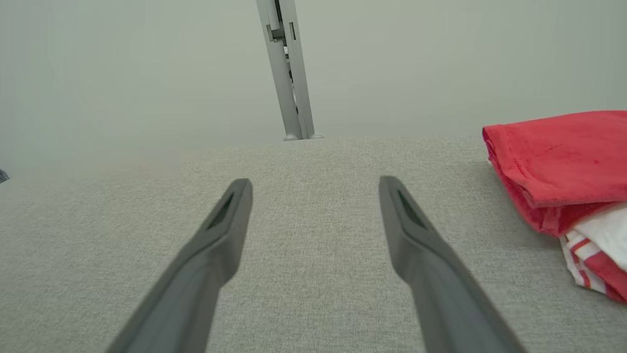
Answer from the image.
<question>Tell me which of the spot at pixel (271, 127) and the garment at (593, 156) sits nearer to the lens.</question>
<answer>The garment at (593, 156)</answer>
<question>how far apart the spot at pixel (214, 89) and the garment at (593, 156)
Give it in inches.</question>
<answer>Roughly 28.6 inches</answer>
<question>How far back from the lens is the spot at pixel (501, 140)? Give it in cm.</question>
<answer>Roughly 28.4 centimeters</answer>
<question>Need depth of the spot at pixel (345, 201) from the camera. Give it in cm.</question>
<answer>Roughly 31.5 centimeters</answer>
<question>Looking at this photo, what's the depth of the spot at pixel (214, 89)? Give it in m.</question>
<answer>Roughly 0.765 meters</answer>
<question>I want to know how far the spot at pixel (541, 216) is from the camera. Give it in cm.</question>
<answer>Roughly 22.8 centimeters</answer>
